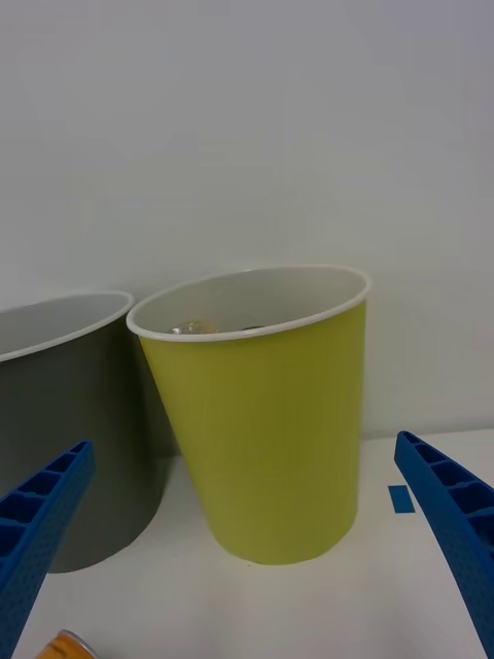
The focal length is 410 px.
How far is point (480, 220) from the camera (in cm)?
40.6
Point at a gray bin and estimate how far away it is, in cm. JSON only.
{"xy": [71, 432], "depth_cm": 33.8}
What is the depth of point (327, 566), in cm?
33.9
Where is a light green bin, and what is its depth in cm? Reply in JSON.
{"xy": [269, 432], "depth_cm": 29.6}
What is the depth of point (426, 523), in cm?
36.4
